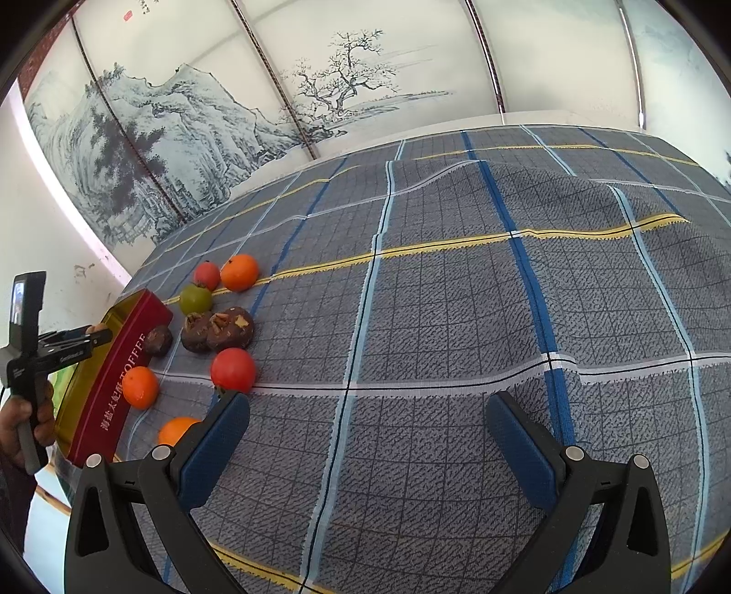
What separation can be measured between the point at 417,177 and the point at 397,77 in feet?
1.412

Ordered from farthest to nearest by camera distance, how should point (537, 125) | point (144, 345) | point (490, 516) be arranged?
point (537, 125), point (144, 345), point (490, 516)

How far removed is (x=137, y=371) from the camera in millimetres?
188

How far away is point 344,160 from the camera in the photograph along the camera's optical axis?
17.36 inches

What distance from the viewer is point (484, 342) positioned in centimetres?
13.5

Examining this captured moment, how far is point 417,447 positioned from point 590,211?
0.201m

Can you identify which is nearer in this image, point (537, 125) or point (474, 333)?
point (474, 333)

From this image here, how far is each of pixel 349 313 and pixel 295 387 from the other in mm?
59

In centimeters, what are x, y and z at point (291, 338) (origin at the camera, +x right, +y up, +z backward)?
(-5.2, -2.0, -18.8)

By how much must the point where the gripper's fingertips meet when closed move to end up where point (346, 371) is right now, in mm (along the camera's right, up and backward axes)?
(-12, 2, -24)

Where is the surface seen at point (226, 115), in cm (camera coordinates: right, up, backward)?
(-36.9, 50.9, -54.2)

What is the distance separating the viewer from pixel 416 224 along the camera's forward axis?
0.741 ft

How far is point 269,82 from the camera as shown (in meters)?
0.494

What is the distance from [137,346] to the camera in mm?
236

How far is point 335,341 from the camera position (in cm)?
17.2

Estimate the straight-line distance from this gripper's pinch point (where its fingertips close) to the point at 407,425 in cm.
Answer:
2.6

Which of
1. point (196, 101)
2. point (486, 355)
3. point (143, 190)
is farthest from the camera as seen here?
point (143, 190)

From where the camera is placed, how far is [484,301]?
15.1 cm

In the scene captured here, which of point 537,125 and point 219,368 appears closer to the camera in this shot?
point 219,368

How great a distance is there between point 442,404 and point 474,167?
21.8 centimetres

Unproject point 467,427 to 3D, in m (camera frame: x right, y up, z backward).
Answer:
(0.044, -0.052, -0.110)

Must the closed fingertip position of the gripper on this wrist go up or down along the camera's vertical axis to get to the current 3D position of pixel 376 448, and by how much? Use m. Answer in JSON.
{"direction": "down", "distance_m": 0.028}

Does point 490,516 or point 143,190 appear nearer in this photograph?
point 490,516

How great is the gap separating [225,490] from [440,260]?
201 millimetres

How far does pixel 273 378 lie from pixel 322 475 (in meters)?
0.074

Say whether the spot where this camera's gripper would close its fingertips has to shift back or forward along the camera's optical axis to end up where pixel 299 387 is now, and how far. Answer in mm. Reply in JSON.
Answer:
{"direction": "forward", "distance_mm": 28}

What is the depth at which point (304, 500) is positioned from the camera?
10.9 centimetres
